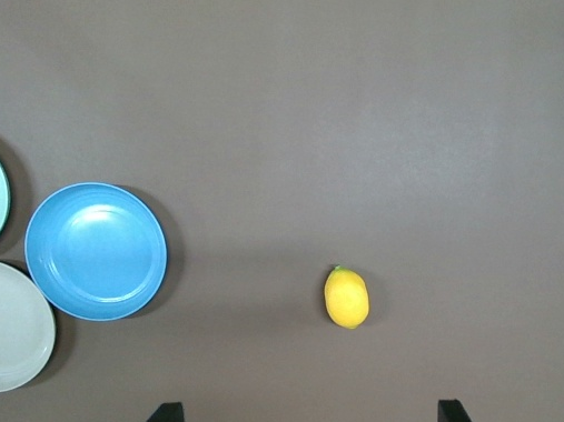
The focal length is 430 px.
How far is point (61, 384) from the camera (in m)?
0.65
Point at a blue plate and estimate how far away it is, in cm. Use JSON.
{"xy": [96, 251], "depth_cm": 61.9}
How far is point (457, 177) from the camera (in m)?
0.62
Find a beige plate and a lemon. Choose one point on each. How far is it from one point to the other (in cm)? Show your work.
Beige plate: at (11, 327), depth: about 62.3 cm
Lemon: at (346, 298), depth: about 57.5 cm
Gap in the image plane: about 49.1 cm
Depth gap = 62.3 - 57.5 = 4.8 cm
Distance = sqrt(gap in the image plane^2 + depth gap^2) = sqrt(49.1^2 + 4.8^2) = 49.3 cm
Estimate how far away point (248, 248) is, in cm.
62.8
